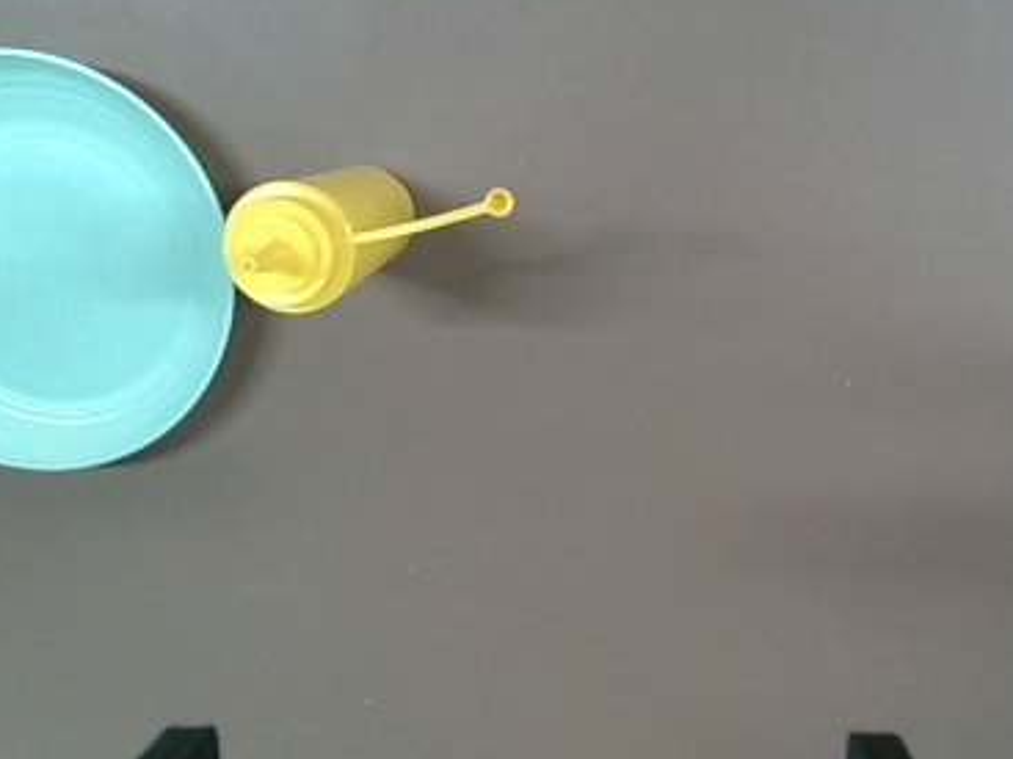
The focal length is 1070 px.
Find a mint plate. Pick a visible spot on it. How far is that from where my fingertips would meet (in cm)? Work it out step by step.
Where the fingertips would meet: pixel (543, 757), depth ≈ 16.4 cm
Mint plate: pixel (20, 255), depth ≈ 51.8 cm
Forward = object depth − fingertip depth = 51.8 − 16.4 = 35.4 cm
Right of the fingertips ≈ -27.9 cm
Down from the fingertips ≈ -11.5 cm
Distance = √(forward² + right² + down²) = √(35.4² + (-27.9)² + (-11.5)²) = 46.5 cm
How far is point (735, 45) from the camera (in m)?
0.495
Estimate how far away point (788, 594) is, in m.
0.559
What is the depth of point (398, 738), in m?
0.582
